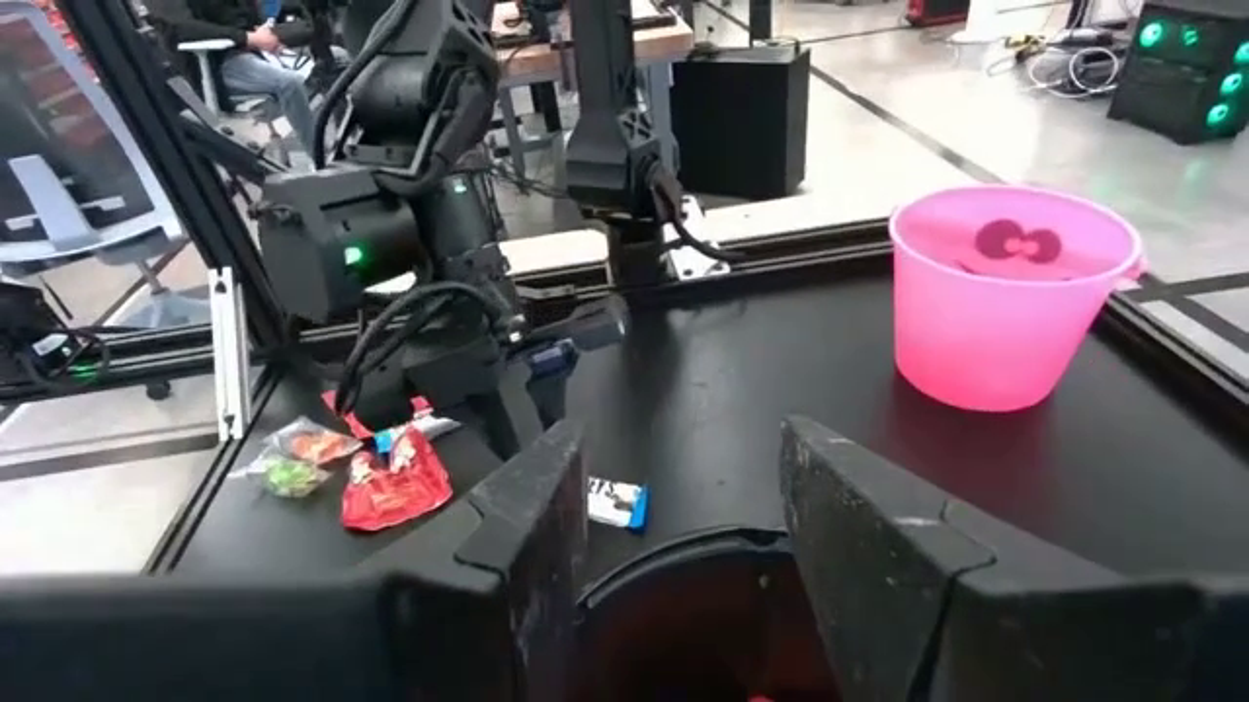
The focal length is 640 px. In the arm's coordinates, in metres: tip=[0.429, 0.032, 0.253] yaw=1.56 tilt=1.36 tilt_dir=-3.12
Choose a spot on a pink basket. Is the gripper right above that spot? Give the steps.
Pink basket: at (1011, 293)
Where the gripper would land: below the picture
Offset right in the picture: about 0.207 m
Offset up in the picture: about 0.257 m
Picture right, in the arm's axes = (cos(yaw), sin(yaw)) = (cos(1.56), sin(1.56)) = (0.011, 1.000)
Picture up, in the arm's axes = (-sin(yaw), cos(yaw)) = (-1.000, 0.011)
Move = offset right * picture right + offset up * picture up = 0.207 * (0.011, 1.000) + 0.257 * (-1.000, 0.011) = (-0.255, 0.210) m
New position = tip + move = (0.429, 0.032) + (-0.255, 0.210) = (0.174, 0.242) m
Length of the move = sqrt((-0.255)^2 + 0.210^2) = 0.330 m
Lined up (within 0.02 m)? 0.330 >= 0.02, so no
